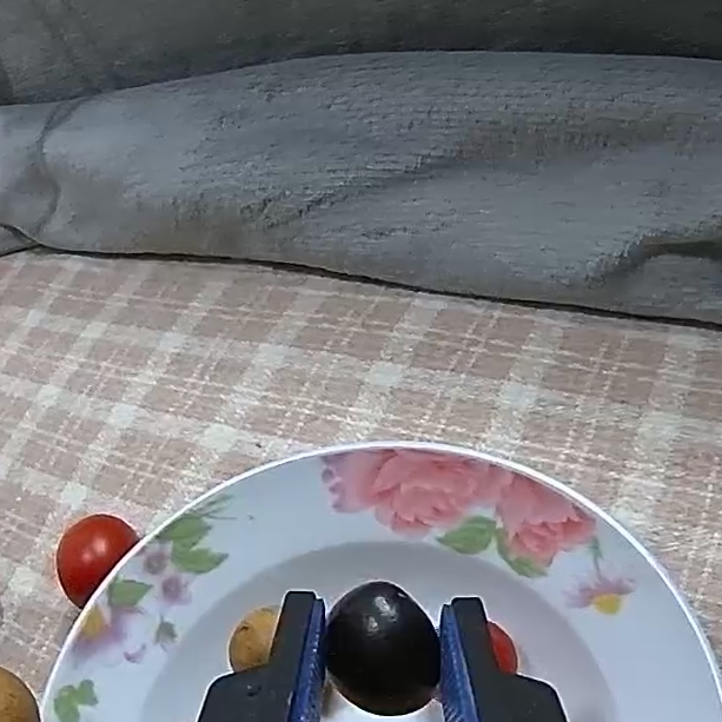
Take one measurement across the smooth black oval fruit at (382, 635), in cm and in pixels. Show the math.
True size ≈ 2.4 cm
Opposite edges: (382, 581), (382, 715)
Size in the image = 715 - 581 = 134 px
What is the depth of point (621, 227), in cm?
22.3
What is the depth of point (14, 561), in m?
0.25
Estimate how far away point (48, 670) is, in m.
0.22
